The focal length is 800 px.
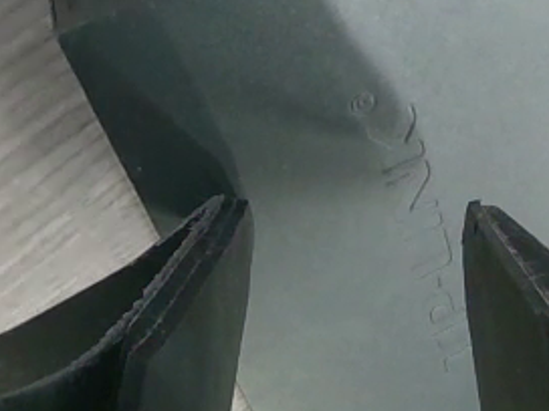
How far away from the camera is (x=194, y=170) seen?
0.15m

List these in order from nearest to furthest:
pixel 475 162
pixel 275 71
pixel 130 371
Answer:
pixel 130 371
pixel 275 71
pixel 475 162

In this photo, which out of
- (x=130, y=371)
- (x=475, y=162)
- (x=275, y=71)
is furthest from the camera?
(x=475, y=162)

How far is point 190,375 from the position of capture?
0.10m

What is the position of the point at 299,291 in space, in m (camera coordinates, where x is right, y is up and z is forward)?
(0.006, -0.018, 0.169)

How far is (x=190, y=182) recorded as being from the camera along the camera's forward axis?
14.8 cm

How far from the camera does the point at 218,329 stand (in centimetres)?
12.3

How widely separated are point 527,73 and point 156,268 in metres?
0.09

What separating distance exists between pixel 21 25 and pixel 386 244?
8.5cm

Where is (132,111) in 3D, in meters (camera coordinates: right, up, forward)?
(-0.024, 0.016, 0.138)

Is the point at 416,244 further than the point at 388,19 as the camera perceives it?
Yes

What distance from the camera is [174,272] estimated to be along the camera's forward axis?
107 mm

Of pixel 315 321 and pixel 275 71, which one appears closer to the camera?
pixel 275 71

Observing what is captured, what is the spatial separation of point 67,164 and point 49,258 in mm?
23

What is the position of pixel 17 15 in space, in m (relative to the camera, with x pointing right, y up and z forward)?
(-0.047, 0.035, 0.149)

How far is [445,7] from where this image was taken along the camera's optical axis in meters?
0.14

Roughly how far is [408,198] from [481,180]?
0.058 feet

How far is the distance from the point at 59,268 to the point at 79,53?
0.211ft

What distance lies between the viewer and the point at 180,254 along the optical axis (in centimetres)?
11.5

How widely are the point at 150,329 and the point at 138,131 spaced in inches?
2.28

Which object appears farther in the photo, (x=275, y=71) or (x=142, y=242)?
(x=142, y=242)

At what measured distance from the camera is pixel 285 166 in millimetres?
152

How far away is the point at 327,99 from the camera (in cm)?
14.8
